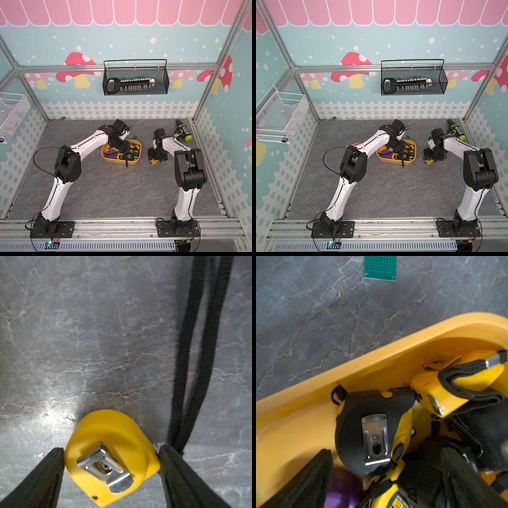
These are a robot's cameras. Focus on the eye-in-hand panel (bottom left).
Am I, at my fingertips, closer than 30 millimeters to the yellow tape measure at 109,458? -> Yes
